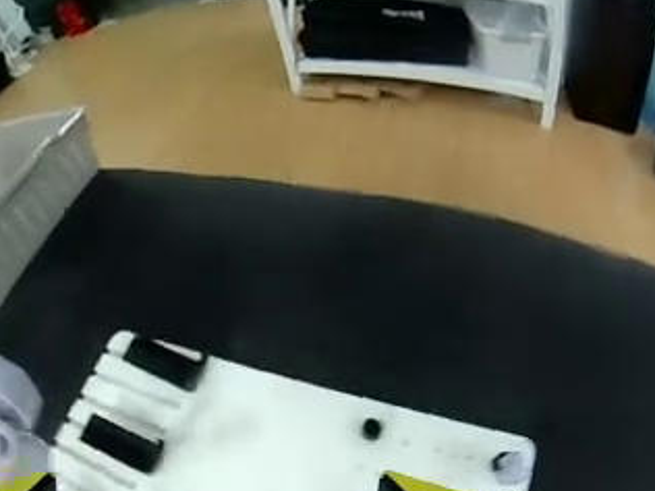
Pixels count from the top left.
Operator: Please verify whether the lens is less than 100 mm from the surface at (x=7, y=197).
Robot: no
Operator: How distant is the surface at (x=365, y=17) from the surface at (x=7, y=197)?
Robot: 1760 mm
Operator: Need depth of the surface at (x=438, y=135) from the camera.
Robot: 1663 mm
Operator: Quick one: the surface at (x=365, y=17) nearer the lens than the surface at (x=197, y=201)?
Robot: no
